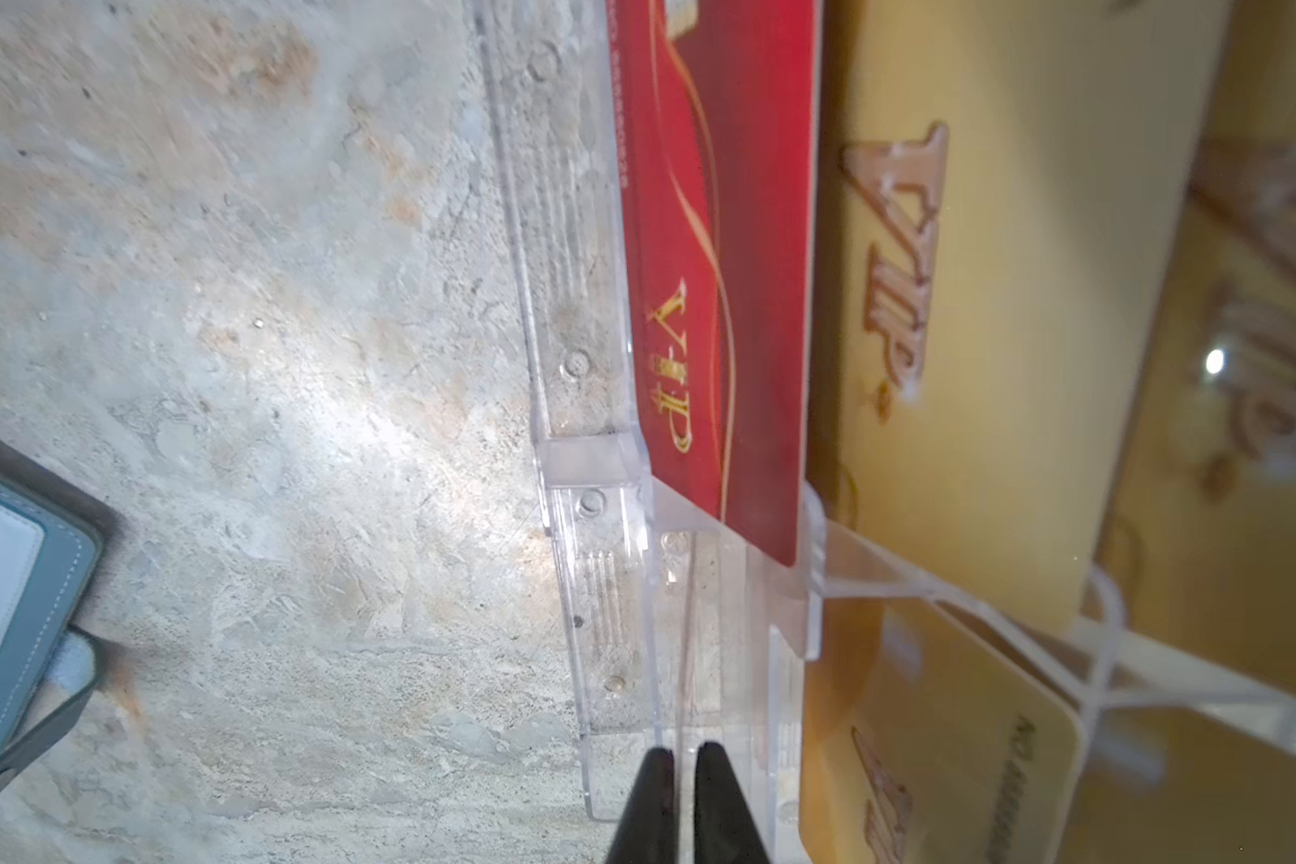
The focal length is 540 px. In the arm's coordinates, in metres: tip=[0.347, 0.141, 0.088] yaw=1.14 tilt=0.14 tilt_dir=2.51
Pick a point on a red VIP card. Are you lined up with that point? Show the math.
Red VIP card: pixel (714, 11)
Going straight down, the gripper lands at: (660, 565)
Gap right in the picture ≈ 0.007 m
Gap up in the picture ≈ 0.108 m
Picture right, in the arm's axes = (cos(yaw), sin(yaw)) = (cos(1.14), sin(1.14)) = (0.418, 0.909)
Picture up, in the arm's axes = (-sin(yaw), cos(yaw)) = (-0.909, 0.418)
Move = gap right * picture right + gap up * picture up = 0.007 * (0.418, 0.909) + 0.108 * (-0.909, 0.418) = (-0.095, 0.052) m
New position = tip + move = (0.347, 0.141) + (-0.095, 0.052) = (0.252, 0.193) m
Length of the move = sqrt((-0.095)^2 + 0.052^2) = 0.108 m
Lined up (within 0.02 m)? 0.108 >= 0.02, so no
